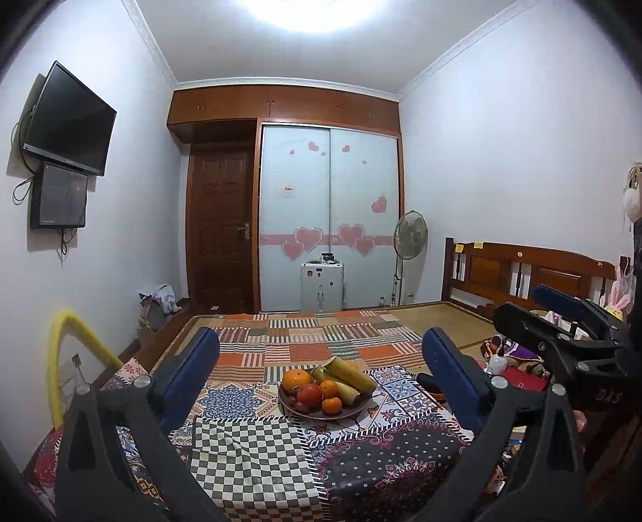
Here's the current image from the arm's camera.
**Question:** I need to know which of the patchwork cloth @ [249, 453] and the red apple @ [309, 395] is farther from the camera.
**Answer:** The red apple.

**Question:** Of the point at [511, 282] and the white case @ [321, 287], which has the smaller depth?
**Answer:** The point at [511, 282].

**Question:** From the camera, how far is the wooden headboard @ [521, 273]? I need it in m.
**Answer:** About 1.120 meters.

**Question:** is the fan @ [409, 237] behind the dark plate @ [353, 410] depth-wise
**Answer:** Yep.

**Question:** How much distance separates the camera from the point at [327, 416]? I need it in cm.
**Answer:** About 38.5 centimeters.

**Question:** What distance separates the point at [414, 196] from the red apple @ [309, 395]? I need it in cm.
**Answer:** About 231.2 centimeters.

